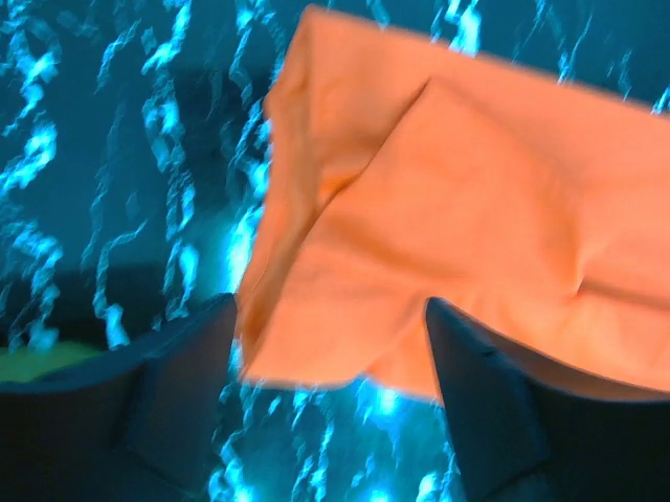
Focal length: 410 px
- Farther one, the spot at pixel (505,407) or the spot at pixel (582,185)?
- The spot at pixel (582,185).
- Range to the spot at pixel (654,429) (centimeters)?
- 4.7cm.
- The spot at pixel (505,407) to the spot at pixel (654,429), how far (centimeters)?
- 3.9cm.
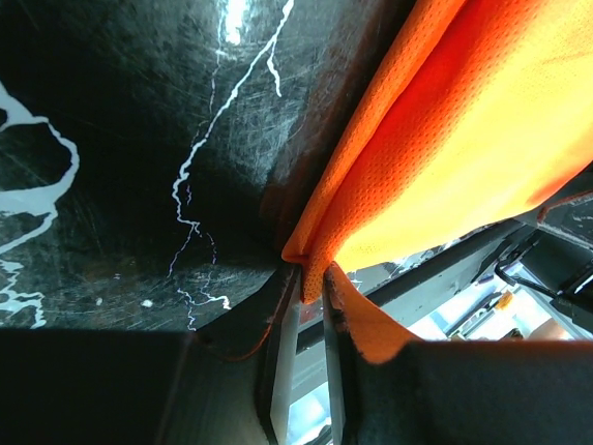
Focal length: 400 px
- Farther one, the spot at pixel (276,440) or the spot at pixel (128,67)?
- The spot at pixel (276,440).
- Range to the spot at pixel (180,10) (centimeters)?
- 6.1cm.
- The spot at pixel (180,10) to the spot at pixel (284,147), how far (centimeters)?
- 4.3cm.
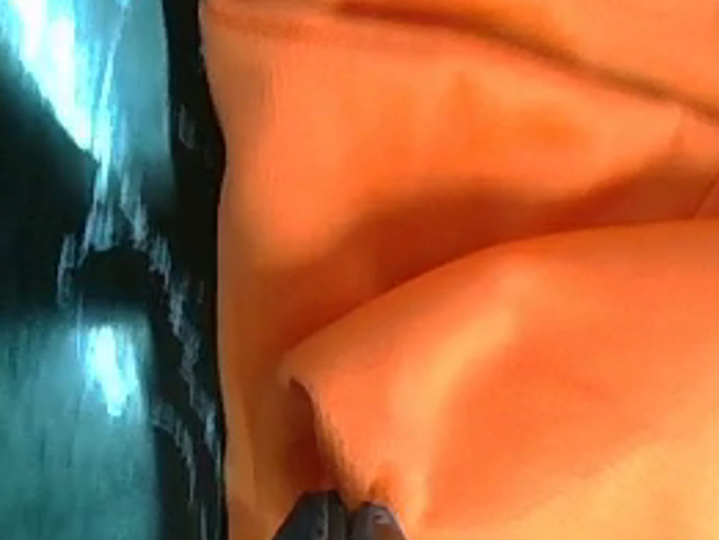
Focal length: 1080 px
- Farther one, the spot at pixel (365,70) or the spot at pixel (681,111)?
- The spot at pixel (681,111).
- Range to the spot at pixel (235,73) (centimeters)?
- 14.7cm.
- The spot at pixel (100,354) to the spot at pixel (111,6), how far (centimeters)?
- 5.2cm.
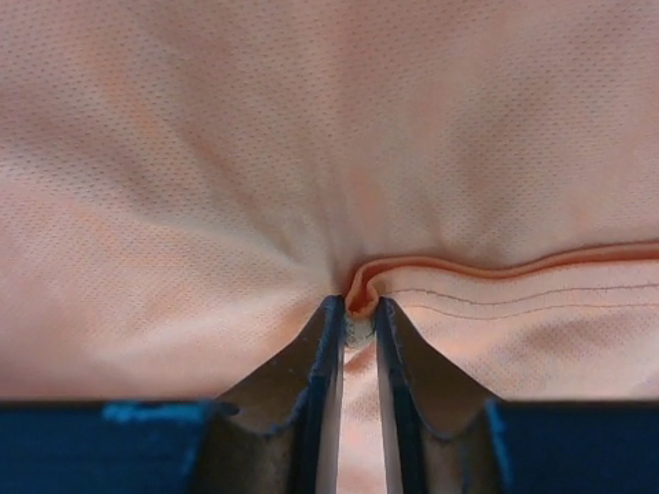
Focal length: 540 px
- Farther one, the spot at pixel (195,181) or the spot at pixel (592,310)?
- The spot at pixel (592,310).
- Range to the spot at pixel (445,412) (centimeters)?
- 7.2cm.
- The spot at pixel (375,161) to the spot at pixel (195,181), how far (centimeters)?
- 4.2cm.
